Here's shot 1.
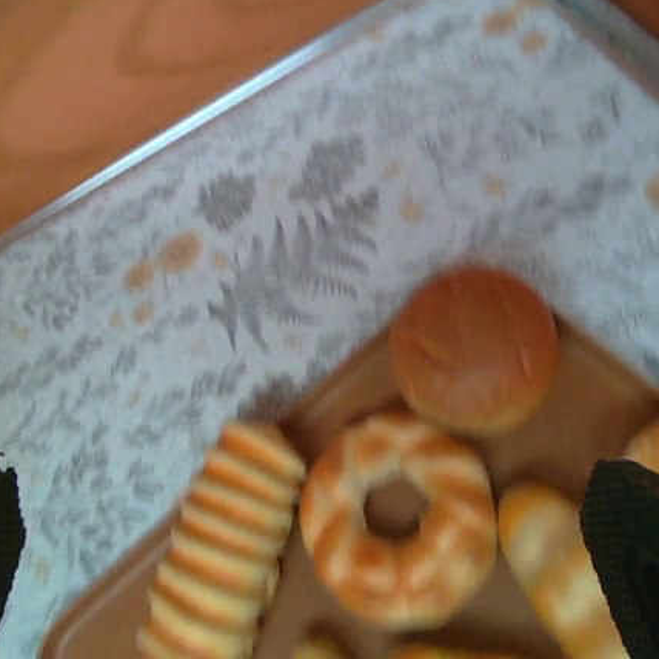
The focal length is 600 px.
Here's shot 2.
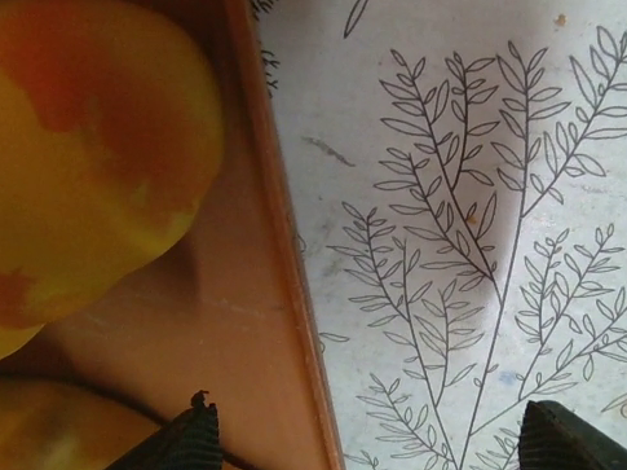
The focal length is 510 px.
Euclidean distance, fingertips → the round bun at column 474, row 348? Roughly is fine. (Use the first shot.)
9 inches

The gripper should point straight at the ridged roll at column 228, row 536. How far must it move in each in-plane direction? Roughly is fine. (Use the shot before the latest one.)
left by 1 inch, down by 7 inches

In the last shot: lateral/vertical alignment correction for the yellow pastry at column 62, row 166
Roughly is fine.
left by 2 inches, up by 2 inches

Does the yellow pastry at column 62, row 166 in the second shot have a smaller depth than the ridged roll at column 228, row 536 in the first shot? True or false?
true

